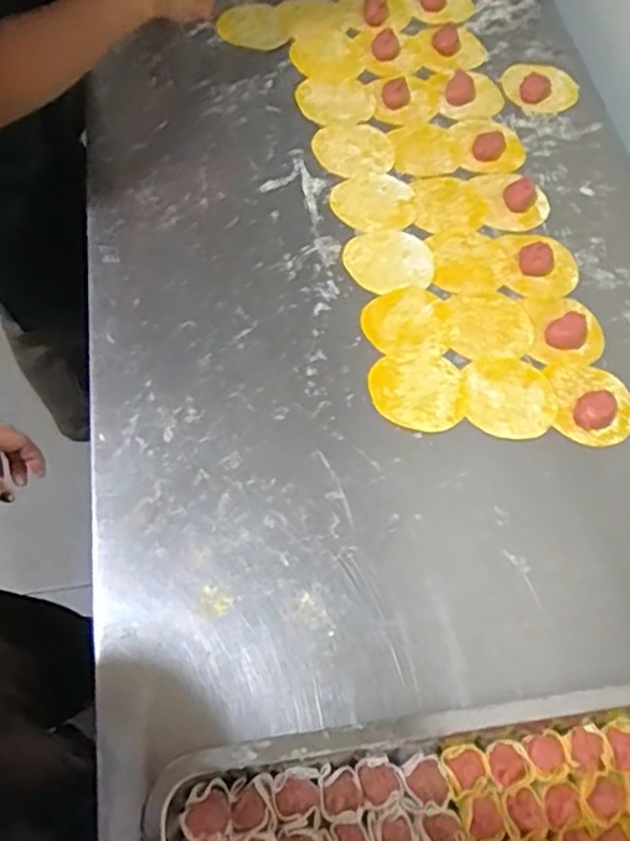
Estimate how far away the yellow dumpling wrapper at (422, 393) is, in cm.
64.3
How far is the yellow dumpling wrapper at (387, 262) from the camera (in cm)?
71.3
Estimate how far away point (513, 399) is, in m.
0.643
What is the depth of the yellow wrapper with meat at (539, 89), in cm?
84.3
